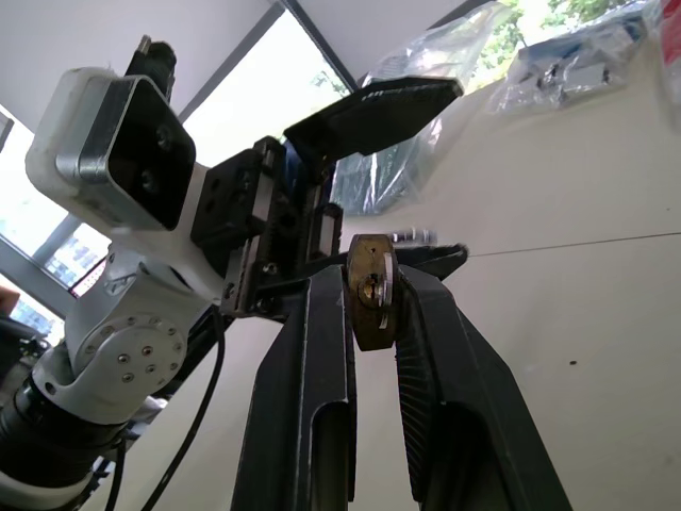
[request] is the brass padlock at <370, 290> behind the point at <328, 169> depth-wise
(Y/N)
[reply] N
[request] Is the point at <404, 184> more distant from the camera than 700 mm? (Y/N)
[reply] N
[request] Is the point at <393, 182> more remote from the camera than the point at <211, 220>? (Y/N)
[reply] Y
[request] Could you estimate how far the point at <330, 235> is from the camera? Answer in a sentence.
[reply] I'd estimate 177 mm.
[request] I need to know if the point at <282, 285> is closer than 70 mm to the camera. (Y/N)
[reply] N
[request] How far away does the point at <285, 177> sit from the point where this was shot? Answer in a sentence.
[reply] I'd say 168 mm.
